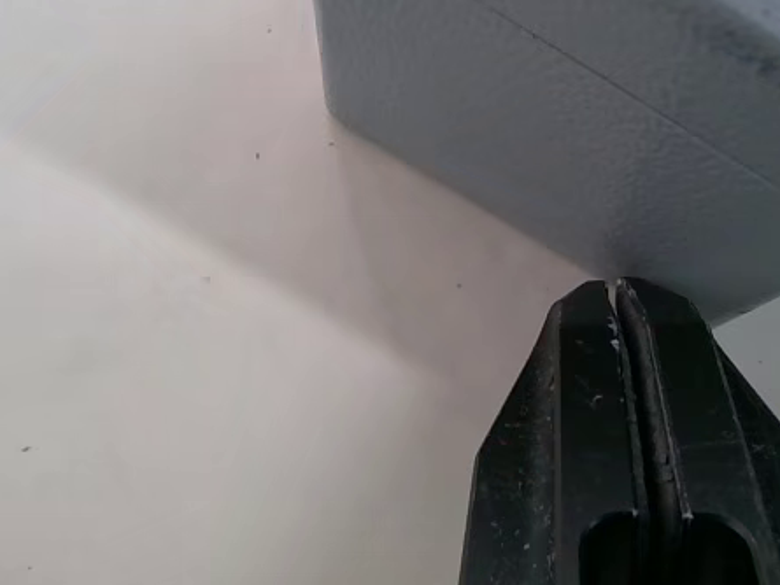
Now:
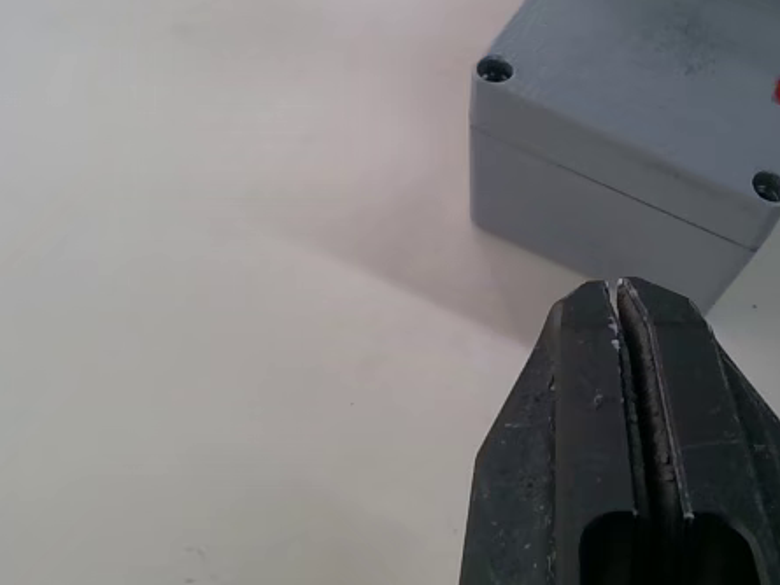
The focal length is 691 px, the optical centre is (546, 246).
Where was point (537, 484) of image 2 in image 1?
on the gripper
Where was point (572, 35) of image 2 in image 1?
out of view
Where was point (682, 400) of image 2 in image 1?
on the gripper
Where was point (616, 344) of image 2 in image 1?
on the gripper
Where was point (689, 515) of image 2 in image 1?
on the gripper
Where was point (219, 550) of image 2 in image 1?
out of view
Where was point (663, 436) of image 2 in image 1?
on the gripper
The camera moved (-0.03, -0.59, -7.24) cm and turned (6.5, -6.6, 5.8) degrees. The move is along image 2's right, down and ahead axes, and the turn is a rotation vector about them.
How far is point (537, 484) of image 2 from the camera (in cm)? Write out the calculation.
In image 1: it moves with the camera, so can't triangulate
Depth by eye: about 6.2 cm
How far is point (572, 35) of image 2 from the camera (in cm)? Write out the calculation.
In image 1: out of view, so can't triangulate
Depth by eye: about 14.2 cm
